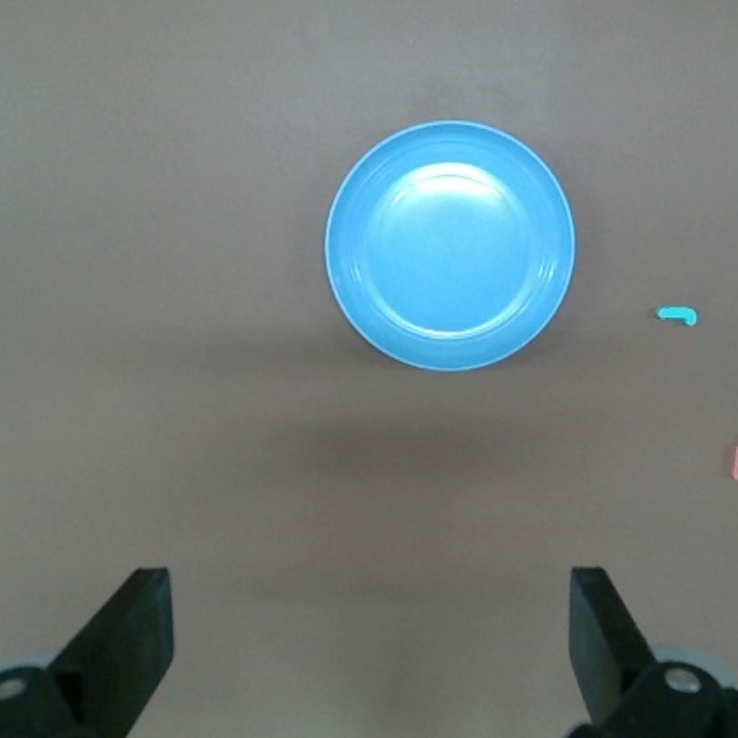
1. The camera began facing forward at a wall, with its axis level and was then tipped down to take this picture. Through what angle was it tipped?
around 76 deg
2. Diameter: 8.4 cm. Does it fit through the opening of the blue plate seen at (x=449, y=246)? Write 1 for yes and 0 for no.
1
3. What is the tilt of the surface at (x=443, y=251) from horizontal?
around 2 deg
